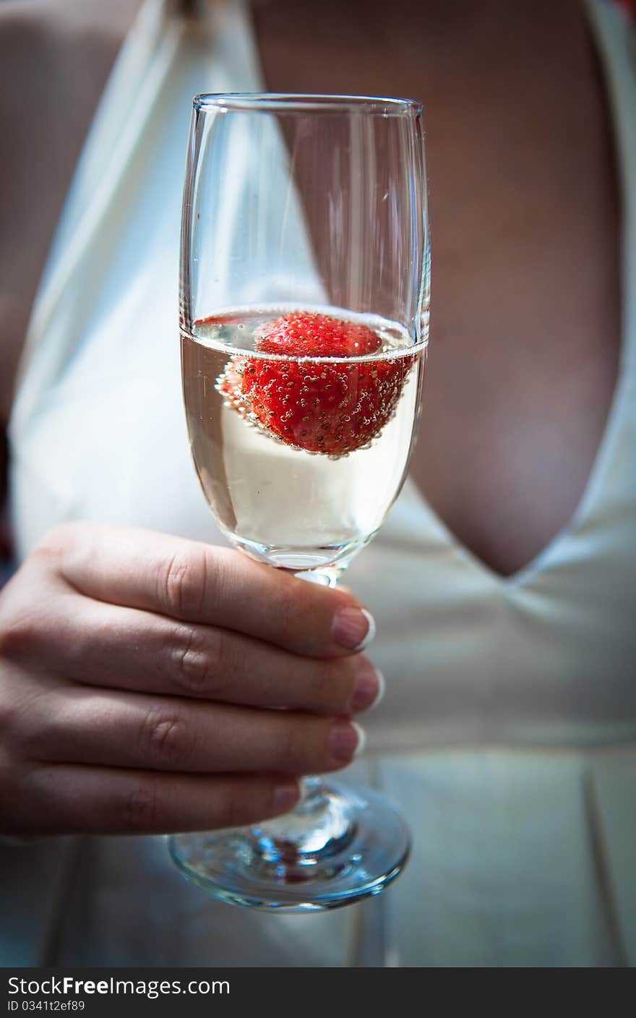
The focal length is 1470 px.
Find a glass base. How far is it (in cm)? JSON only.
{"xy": [298, 858], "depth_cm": 37.1}
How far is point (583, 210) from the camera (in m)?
0.49
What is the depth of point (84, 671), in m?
0.35
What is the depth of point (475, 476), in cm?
45.2
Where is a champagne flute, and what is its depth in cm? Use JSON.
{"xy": [304, 405], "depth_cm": 31.2}
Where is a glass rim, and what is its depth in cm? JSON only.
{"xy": [304, 104], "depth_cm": 30.8}
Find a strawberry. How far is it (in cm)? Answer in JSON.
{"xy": [316, 387], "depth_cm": 31.1}
